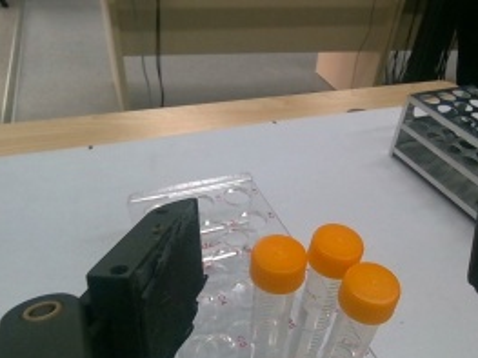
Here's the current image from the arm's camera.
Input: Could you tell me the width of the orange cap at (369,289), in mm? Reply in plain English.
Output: Probably around 20 mm.
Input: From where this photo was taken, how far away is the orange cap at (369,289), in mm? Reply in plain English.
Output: 137 mm from the camera.
